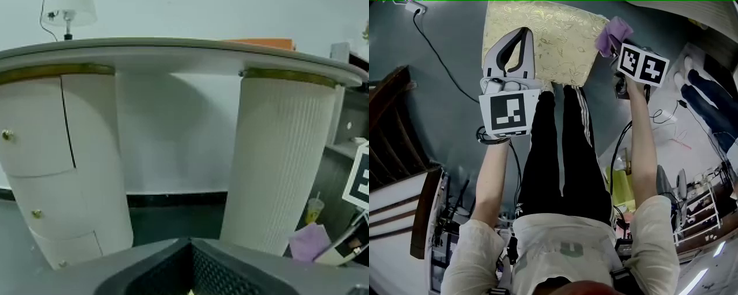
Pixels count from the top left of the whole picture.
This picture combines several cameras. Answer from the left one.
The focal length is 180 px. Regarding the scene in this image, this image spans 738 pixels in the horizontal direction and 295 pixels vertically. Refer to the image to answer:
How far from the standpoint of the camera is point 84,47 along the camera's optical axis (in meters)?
0.257

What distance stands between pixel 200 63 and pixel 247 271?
43.4 cm

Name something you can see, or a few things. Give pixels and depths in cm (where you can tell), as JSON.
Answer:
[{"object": "cloth", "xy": [311, 240], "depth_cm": 20.9}, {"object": "white desk", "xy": [157, 60]}, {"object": "lamp", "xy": [69, 1]}]

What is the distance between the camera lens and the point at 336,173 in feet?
2.728

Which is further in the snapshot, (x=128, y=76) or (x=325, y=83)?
(x=128, y=76)

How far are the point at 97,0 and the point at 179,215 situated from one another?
1.178m

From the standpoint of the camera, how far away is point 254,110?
44.6 cm

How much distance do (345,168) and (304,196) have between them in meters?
0.610

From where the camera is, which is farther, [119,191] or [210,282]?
[119,191]

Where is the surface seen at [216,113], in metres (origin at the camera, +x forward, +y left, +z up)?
(0.877, -0.162, 0.172)

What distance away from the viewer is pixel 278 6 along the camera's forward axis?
2.401 ft

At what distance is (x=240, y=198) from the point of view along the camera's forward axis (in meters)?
0.543

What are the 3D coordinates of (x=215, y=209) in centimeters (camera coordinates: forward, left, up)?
(100.8, -18.4, -37.0)

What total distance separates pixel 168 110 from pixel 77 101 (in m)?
0.507

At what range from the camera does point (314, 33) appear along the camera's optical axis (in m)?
0.791

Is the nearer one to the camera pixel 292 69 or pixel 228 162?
pixel 292 69

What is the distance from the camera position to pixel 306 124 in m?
0.377

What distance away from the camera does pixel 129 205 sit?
98.7 cm
